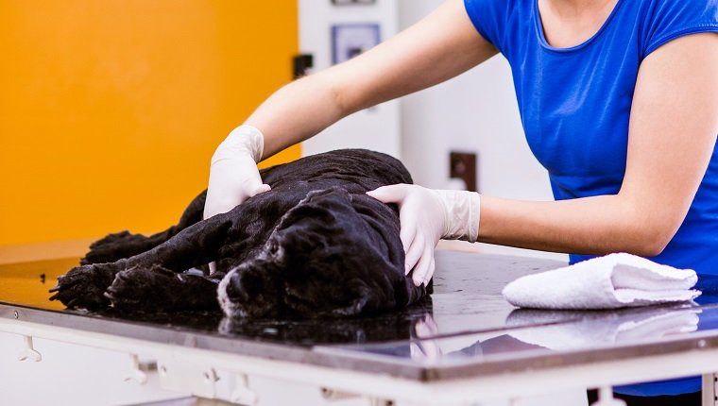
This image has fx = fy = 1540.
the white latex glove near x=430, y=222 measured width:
0.1 metres
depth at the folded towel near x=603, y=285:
1.7 metres
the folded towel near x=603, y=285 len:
0.2 metres
